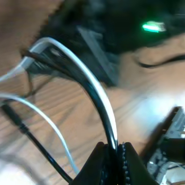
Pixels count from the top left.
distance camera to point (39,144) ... 26.3 cm.
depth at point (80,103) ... 32.3 cm.
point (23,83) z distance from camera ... 26.6 cm.
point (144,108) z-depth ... 45.2 cm.
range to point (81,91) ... 33.0 cm.
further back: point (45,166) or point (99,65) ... Point (45,166).
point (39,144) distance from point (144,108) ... 29.5 cm.
